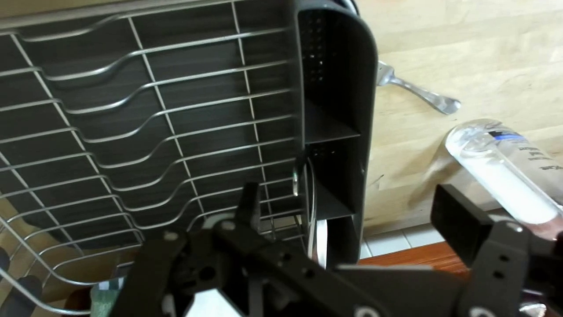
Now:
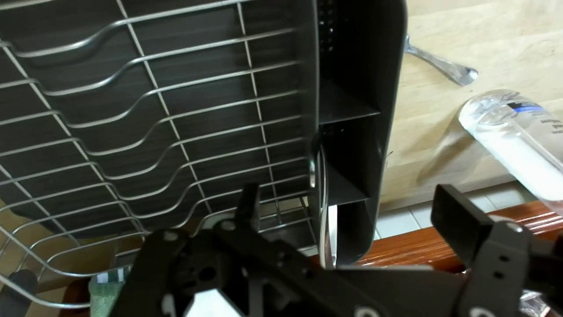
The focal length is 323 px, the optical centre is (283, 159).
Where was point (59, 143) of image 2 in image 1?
[74, 157]
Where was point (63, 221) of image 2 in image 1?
[70, 231]
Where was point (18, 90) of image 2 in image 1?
[42, 108]
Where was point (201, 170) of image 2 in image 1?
[201, 186]
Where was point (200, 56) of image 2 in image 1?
[204, 83]
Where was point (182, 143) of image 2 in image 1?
[185, 160]
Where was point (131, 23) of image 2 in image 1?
[145, 54]
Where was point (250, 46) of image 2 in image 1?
[248, 75]
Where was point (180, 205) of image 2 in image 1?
[181, 219]
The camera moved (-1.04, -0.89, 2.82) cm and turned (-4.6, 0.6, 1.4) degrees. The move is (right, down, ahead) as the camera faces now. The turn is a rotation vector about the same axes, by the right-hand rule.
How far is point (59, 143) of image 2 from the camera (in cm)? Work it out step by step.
Same point in image 1: (74, 157)
Lens distortion: small
With the camera's turn undone = (74, 157) rotated by (4.6, -0.6, -1.4) degrees = (68, 136)
Disparity in x = 68 - 59 = 9 px, too small to triangulate
Depth ≈ 29.7 cm
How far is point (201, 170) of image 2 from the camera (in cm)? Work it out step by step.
Same point in image 1: (201, 186)
Lens distortion: small
With the camera's turn undone = (201, 186) rotated by (4.6, -0.6, -1.4) degrees = (198, 162)
Disparity in y = 162 - 170 = -8 px, too small to triangulate
Depth ≈ 36.1 cm
